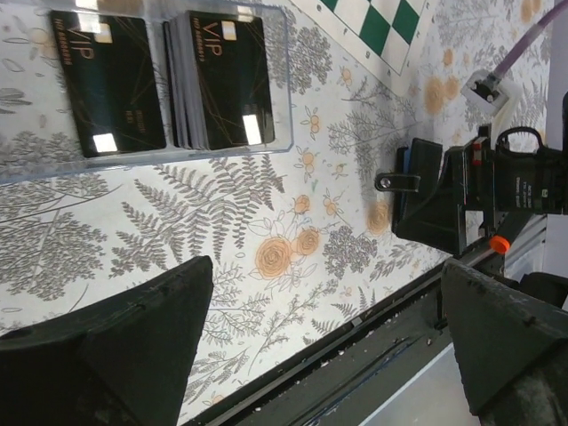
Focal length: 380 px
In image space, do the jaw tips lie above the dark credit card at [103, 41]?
No.

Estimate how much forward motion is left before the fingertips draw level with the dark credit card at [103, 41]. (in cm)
15.5 cm.

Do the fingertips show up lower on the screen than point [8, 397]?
No.

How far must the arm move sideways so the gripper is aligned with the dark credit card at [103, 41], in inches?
Best guess: 5.5 in to the left.

